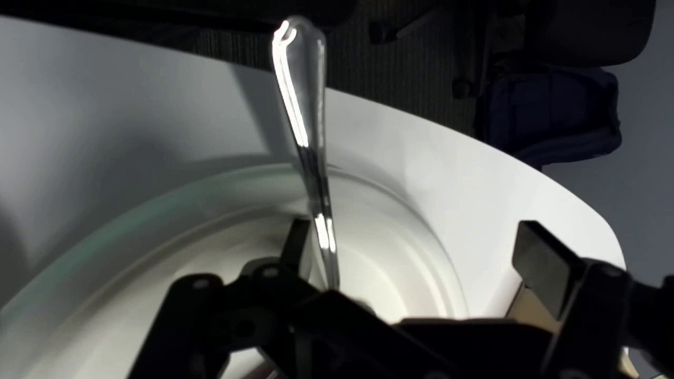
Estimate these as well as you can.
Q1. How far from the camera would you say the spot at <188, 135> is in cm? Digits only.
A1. 14.0

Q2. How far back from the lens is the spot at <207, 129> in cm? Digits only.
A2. 14.4

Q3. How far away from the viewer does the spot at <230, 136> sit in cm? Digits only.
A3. 14.9

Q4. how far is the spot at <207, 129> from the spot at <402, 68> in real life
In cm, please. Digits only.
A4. 100.5

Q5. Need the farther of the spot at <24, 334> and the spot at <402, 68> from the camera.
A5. spot at <402, 68>

